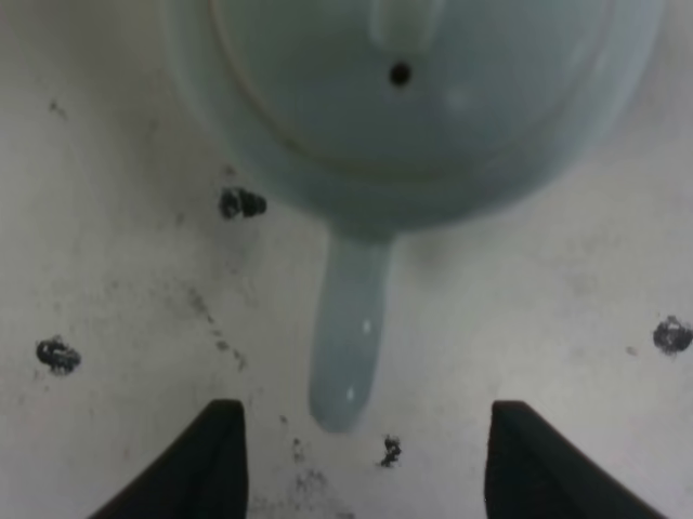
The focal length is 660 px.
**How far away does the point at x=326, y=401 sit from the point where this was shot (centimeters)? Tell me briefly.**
Seen from the camera, the point at x=326, y=401 lies at a depth of 17.6 cm.

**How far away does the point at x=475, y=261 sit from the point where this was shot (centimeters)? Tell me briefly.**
Seen from the camera, the point at x=475, y=261 lies at a depth of 16.3 cm.

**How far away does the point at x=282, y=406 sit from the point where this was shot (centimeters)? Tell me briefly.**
Seen from the camera, the point at x=282, y=406 lies at a depth of 17.7 cm.

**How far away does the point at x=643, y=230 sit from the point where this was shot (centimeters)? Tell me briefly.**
Seen from the camera, the point at x=643, y=230 lies at a depth of 15.8 cm.

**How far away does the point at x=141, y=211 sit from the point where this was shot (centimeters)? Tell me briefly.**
Seen from the camera, the point at x=141, y=211 lies at a depth of 16.4 cm.

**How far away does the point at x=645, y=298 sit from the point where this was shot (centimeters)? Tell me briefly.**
Seen from the camera, the point at x=645, y=298 lies at a depth of 16.3 cm.

